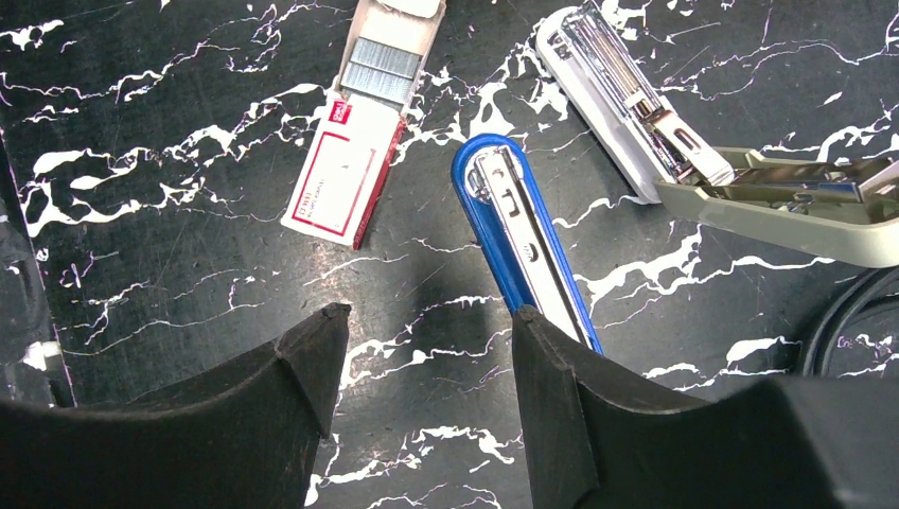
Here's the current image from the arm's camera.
Distance from the fingertips to the box at x=394, y=25: 152 millimeters.
